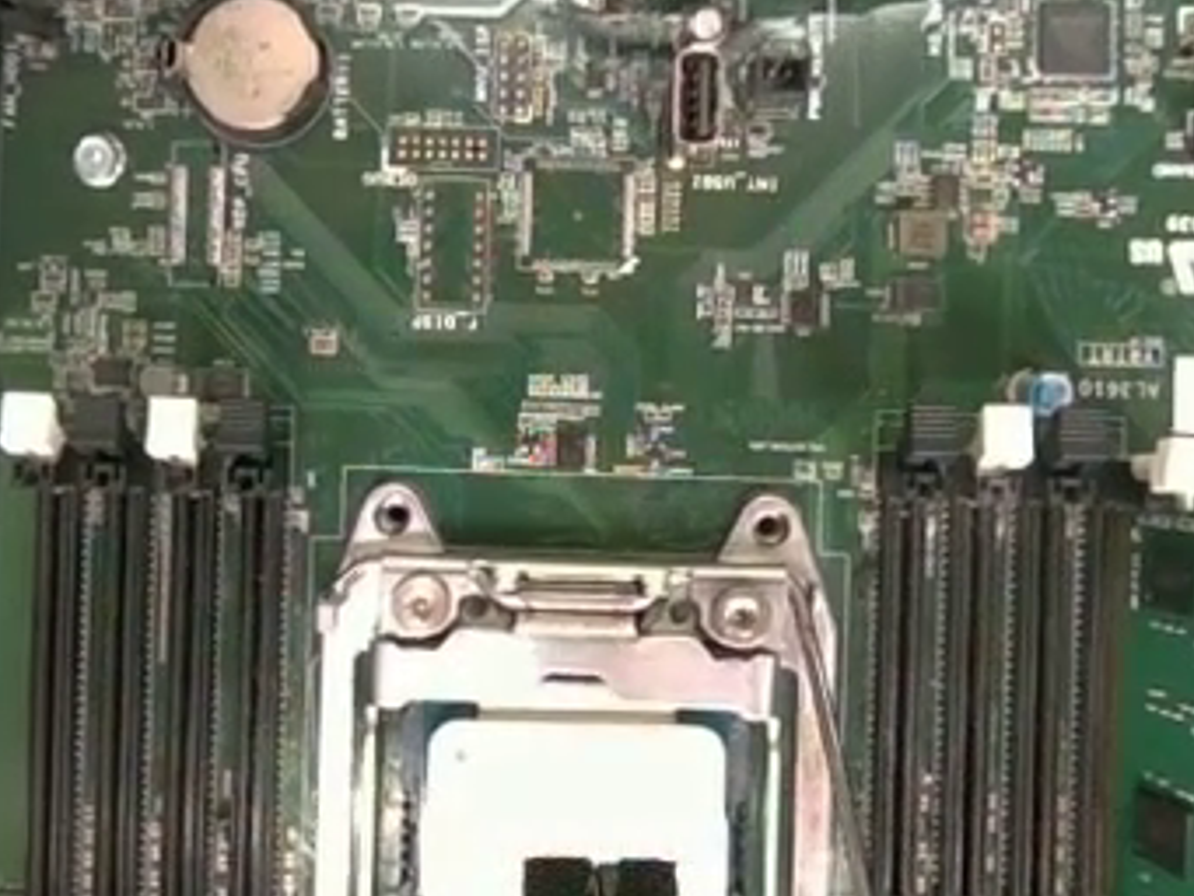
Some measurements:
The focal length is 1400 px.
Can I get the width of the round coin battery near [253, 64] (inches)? about 1 in
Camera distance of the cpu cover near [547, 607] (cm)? about 20 cm
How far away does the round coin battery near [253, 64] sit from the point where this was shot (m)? about 0.20 m
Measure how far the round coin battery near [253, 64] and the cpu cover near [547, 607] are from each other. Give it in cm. about 9 cm
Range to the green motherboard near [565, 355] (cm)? about 21 cm
